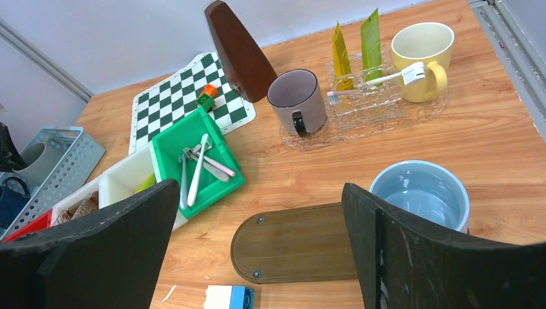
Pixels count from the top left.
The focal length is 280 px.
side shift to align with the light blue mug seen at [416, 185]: right 0.18 m
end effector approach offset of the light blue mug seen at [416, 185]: 0.10 m
